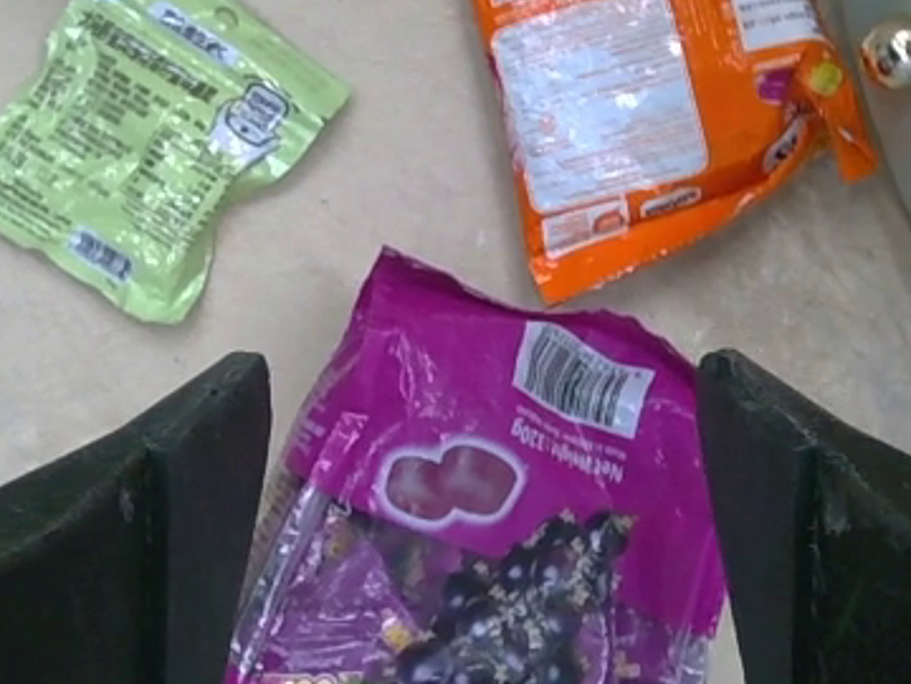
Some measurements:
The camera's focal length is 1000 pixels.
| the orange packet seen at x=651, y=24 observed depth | 31.8 centimeters |
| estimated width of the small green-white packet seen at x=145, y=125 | 7.6 centimeters |
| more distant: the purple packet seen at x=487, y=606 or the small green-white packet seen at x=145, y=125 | The small green-white packet |
